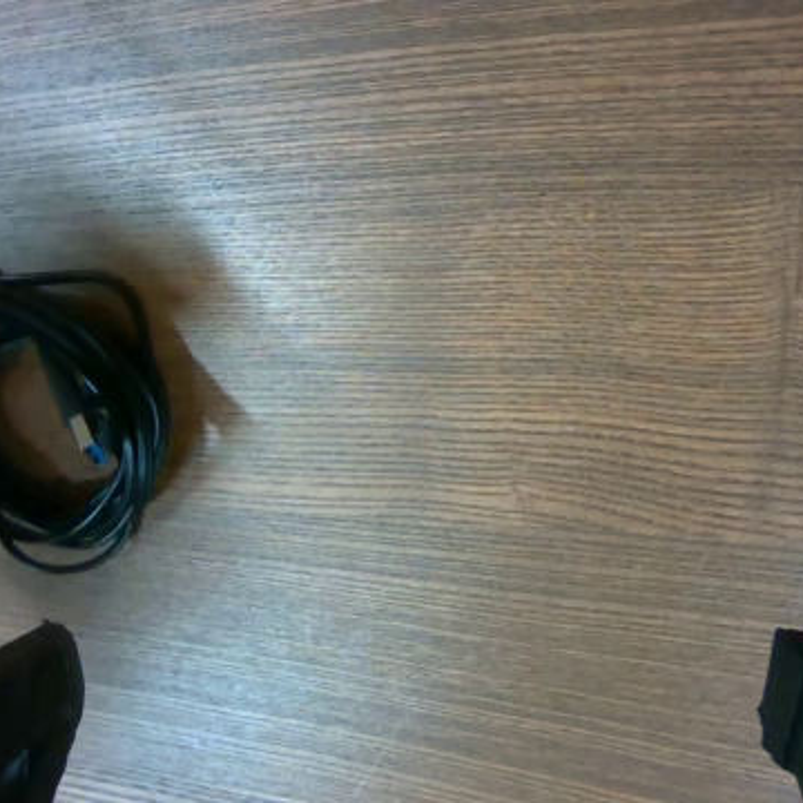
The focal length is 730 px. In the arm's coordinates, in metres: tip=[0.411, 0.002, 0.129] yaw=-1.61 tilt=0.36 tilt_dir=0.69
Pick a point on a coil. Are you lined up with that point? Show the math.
Coil: pixel (141, 424)
Spot straight below the gripper: (545, 443)
Gap right in the picture ≈ -0.137 m
Gap up in the picture ≈ 0.001 m
Picture right, in the arm's axes = (cos(yaw), sin(yaw)) = (cos(-1.61), sin(-1.61)) = (-0.039, -0.999)
Picture up, in the arm's axes = (-sin(yaw), cos(yaw)) = (0.999, -0.039)
Move = gap right * picture right + gap up * picture up = -0.137 * (-0.039, -0.999) + 0.001 * (0.999, -0.039) = (0.006, 0.137) m
New position = tip + move = (0.411, 0.002) + (0.006, 0.137) = (0.417, 0.139) m
Length of the move = sqrt(0.006^2 + 0.137^2) = 0.137 m
Lined up (within 0.02 m)? 0.137 >= 0.02, so no
